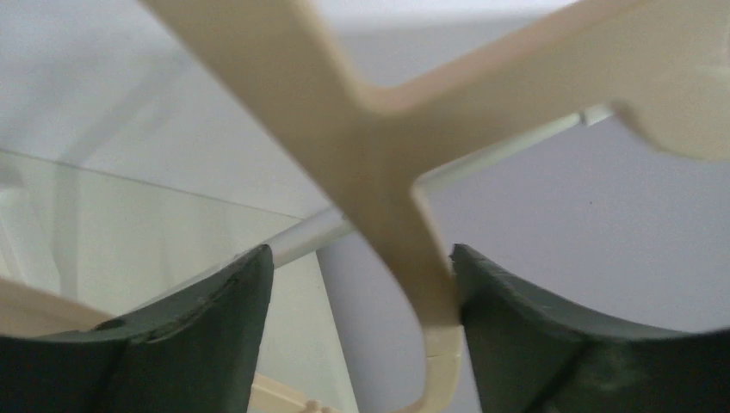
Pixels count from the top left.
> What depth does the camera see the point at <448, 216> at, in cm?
77.6cm
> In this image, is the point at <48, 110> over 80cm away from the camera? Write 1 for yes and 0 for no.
0
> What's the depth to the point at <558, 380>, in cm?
6.8cm
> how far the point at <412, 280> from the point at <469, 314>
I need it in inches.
0.9in
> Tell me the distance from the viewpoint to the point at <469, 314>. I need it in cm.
12.4cm
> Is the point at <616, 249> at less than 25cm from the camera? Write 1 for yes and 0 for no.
0
